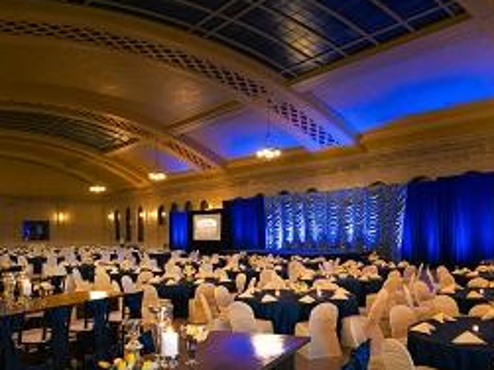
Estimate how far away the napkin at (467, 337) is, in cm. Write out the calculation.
Opposite edges: (452, 341), (486, 342)
Physical size ≈ 29.1 cm
Size in pixels = √((486 − 452)² + (342 − 341)²) = 34 px
Focal length ≈ 570 px
Depth = focal length × physical size / size in pixels = 570 × 29.1 / 34 = 487.9 cm
